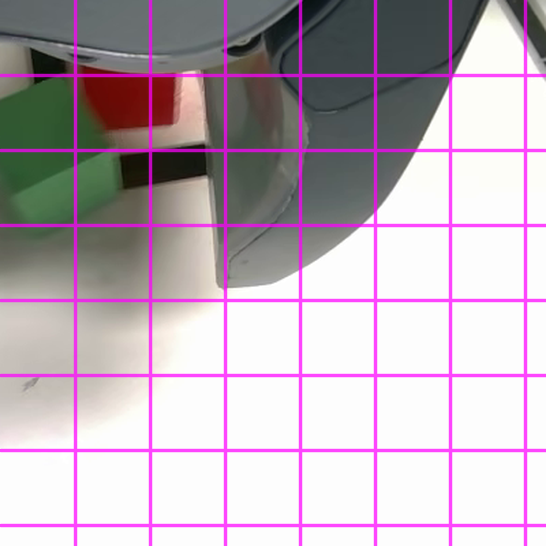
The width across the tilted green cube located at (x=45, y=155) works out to 3.8 cm.
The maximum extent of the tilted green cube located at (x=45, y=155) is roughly 5.4 cm.
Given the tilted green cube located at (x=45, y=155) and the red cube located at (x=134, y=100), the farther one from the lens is the red cube.
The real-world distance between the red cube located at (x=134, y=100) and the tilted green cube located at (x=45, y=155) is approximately 5.7 cm.
